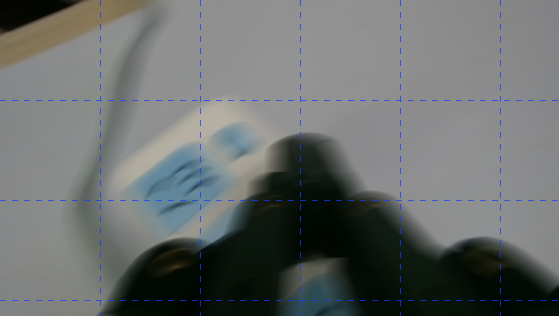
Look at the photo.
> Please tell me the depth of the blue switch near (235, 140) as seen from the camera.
135 mm
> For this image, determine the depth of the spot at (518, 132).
158 mm
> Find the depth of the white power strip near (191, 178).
129 mm
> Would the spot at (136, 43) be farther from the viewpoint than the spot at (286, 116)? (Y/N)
Y
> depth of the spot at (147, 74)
209 mm
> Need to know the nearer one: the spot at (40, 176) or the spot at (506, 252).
The spot at (506, 252)
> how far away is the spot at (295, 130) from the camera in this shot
172 mm
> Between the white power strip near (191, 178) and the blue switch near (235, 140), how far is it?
26 mm
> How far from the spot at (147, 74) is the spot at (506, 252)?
223 mm
